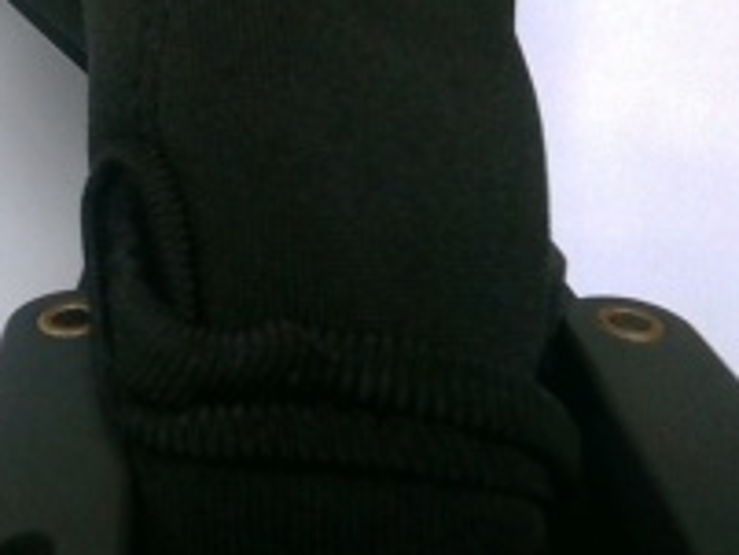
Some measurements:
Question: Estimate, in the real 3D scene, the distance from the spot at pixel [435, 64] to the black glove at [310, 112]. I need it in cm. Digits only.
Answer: 1.2

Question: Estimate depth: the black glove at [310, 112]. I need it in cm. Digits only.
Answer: 6.6

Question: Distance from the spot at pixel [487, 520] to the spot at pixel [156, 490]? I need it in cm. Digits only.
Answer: 2.7

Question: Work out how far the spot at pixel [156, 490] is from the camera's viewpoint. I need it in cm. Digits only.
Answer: 6.4

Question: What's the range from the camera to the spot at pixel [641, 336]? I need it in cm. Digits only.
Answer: 8.7

